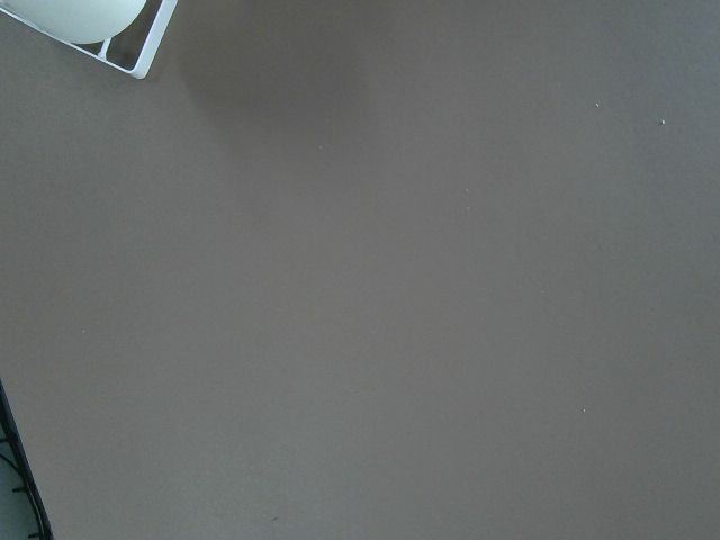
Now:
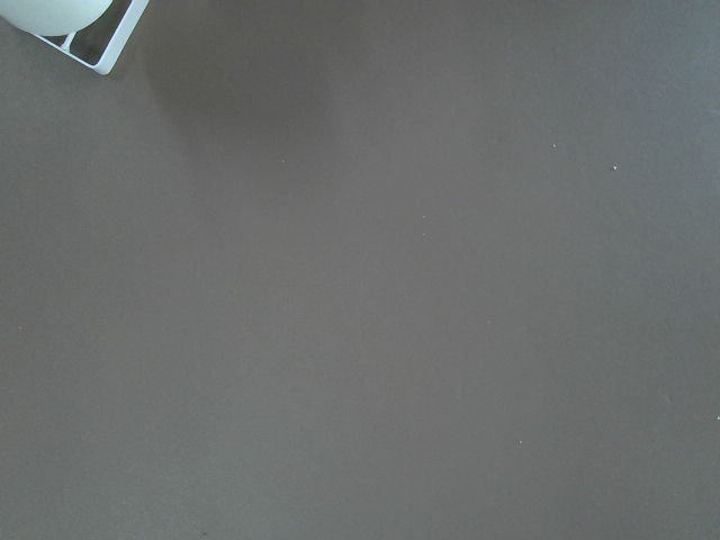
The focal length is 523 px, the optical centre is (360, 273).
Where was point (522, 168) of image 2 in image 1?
[566, 131]
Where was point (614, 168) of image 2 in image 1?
[663, 122]
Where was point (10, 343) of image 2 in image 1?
[75, 347]
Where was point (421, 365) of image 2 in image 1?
[476, 340]
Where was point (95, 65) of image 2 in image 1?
[131, 70]
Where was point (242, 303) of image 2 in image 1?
[292, 291]
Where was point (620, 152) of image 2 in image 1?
[668, 105]
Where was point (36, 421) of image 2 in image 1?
[105, 420]
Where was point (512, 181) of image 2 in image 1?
[556, 146]
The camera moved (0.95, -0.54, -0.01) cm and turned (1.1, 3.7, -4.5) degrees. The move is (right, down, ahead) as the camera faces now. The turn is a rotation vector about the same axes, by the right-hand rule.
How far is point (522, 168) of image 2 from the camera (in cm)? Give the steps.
Same point in image 1: (566, 131)
Lens distortion: small
Corrected for the turn = (566, 131) rotated by (-1.1, -3.7, 4.5) degrees = (537, 160)
Shift in x = 537 - 522 = 15 px
Pixels from centre = 537 - 360 = 177 px
Depth = (focal length * move right - pixels from centre * move ahead) / shift = (523 * 0.95 - 177 * (-0.01)) / 15 = (496.85 - (-1.77)) / 15 = 498.62 / 15 = 33.2 cm
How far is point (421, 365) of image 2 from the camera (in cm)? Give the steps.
Same point in image 1: (476, 340)
Lens distortion: small
Corrected for the turn = (476, 340) rotated by (-1.1, -3.7, 4.5) degrees = (435, 357)
Shift in x = 435 - 421 = 14 px
Pixels from centre = 435 - 360 = 75 px
Depth = (focal length * move right - pixels from centre * move ahead) / shift = (523 * 0.95 - 75 * (-0.01)) / 14 = (496.85 - (-0.75)) / 14 = 497.6 / 14 = 35.5 cm
